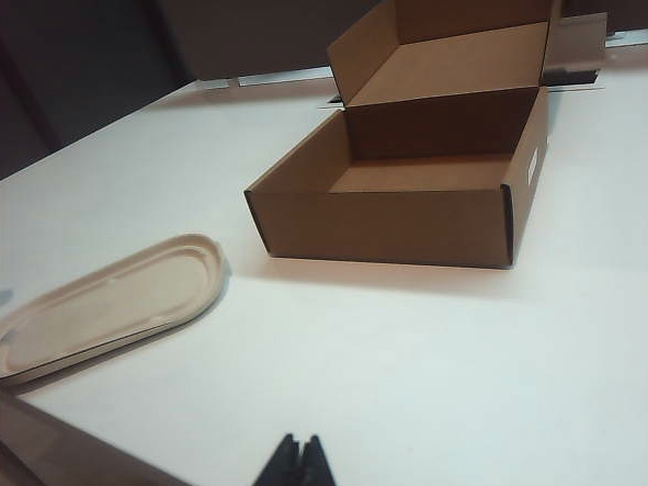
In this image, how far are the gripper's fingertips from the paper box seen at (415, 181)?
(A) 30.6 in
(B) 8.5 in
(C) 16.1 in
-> C
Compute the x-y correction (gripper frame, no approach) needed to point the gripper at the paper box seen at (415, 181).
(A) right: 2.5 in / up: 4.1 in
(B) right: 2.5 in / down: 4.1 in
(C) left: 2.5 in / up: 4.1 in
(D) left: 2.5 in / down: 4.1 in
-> B
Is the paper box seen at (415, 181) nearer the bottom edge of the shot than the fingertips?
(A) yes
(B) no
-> B
